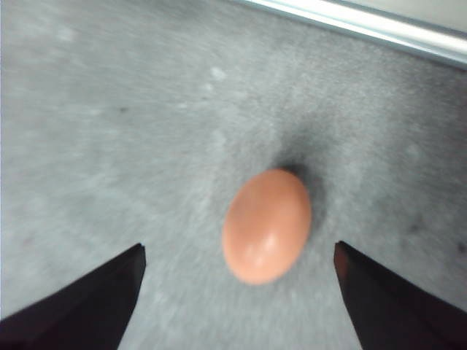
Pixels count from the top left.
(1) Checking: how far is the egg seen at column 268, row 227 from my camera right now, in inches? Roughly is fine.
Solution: 6 inches
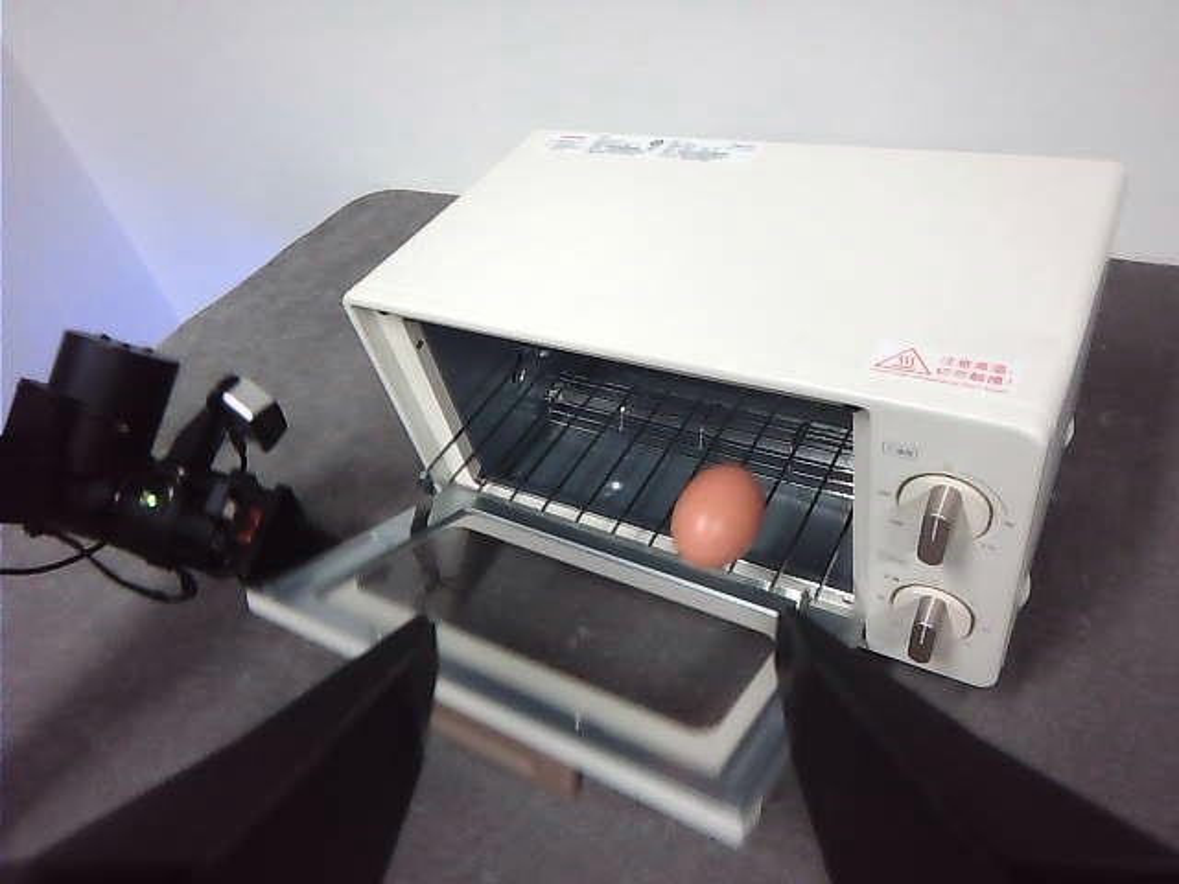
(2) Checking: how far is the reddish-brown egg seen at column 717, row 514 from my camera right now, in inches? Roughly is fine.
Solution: 17 inches
